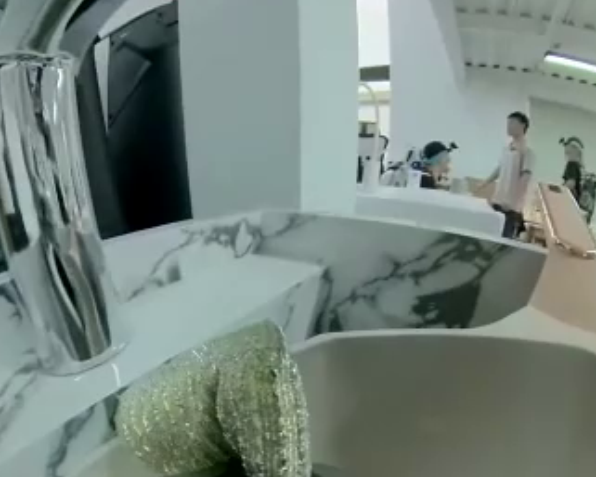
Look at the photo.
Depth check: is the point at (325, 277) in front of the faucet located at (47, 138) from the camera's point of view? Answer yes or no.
no
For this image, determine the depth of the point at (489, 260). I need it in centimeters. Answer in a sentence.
Judging by eye, the point at (489, 260) is 18.9 centimeters from the camera.
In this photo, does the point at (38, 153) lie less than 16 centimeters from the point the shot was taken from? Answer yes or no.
yes
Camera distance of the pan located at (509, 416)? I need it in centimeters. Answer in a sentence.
The pan located at (509, 416) is at a depth of 9.5 centimeters.
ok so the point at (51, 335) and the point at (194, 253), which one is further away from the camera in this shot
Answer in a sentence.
Given the point at (51, 335) and the point at (194, 253), the farther one from the lens is the point at (194, 253).
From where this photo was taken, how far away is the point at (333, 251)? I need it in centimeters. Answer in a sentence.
The range from the camera to the point at (333, 251) is 25.5 centimeters.
